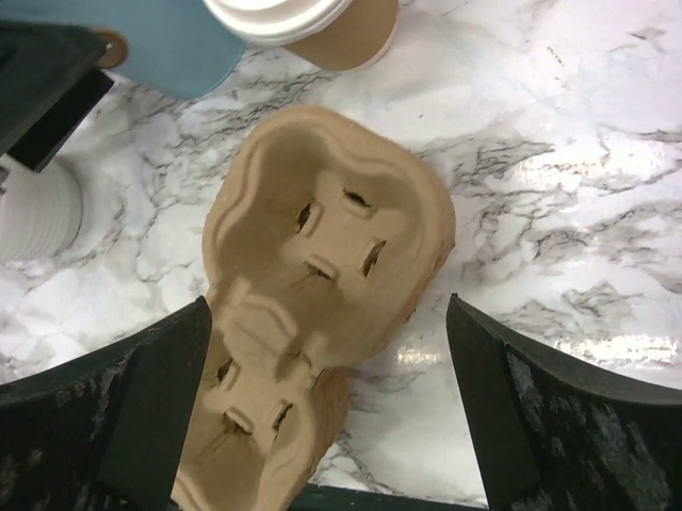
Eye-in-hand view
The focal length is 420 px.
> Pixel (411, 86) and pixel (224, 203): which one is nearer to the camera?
Pixel (224, 203).
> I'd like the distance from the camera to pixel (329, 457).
0.283 m.
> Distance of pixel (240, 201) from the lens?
0.199 m.
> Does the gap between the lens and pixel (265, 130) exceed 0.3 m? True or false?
False.
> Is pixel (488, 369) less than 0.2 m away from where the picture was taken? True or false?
True.
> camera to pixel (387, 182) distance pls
0.185 m.
